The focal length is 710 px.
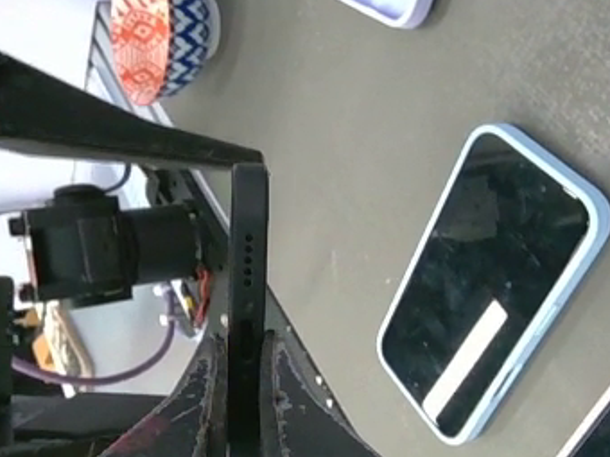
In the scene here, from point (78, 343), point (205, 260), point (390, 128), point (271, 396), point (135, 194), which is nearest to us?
point (271, 396)

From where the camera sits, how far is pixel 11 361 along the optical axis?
21.4 centimetres

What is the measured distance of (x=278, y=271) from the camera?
496mm

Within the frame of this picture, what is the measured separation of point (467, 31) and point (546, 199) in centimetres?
9.2

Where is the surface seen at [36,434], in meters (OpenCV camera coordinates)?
(-0.070, 0.054, 0.177)

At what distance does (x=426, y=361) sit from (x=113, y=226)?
264 millimetres

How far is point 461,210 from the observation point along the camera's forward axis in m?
0.332

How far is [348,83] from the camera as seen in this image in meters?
0.408

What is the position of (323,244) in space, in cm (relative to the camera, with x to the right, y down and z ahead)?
(1.1, 1.0, 44.6)

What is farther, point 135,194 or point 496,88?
point 135,194

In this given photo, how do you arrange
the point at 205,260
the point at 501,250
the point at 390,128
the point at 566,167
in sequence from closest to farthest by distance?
the point at 566,167 < the point at 501,250 < the point at 390,128 < the point at 205,260

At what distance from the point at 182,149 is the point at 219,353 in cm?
8.1

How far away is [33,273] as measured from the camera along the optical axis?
48.0cm

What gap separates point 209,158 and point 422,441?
25.1cm

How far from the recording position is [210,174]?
57.0 centimetres

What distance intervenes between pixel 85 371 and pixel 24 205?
228mm

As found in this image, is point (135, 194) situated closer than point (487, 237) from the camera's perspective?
No

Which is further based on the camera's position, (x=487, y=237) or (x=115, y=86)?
(x=115, y=86)

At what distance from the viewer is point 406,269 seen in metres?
0.384

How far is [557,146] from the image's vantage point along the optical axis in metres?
0.298

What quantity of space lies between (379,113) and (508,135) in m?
0.097

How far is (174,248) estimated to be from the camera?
55.3 cm

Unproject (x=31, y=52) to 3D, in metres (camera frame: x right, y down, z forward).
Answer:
(-0.291, -0.187, 0.738)
